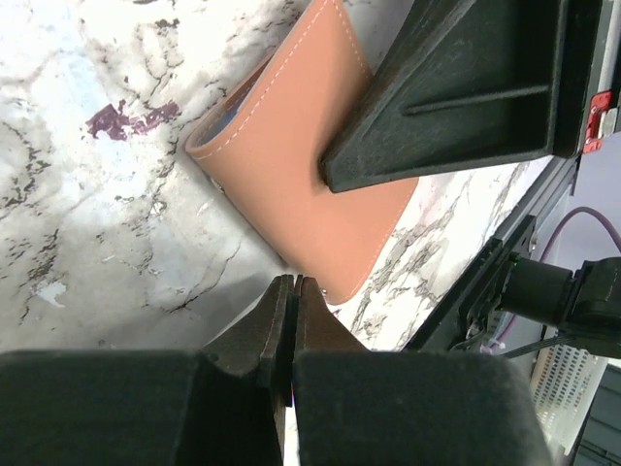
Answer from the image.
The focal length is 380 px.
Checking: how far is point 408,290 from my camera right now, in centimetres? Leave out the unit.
26.2
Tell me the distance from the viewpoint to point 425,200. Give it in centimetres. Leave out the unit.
24.6
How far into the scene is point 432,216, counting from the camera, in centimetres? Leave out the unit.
25.9
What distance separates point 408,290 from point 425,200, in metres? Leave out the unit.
0.063
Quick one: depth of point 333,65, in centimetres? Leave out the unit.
12.9
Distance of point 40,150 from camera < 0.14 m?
yep
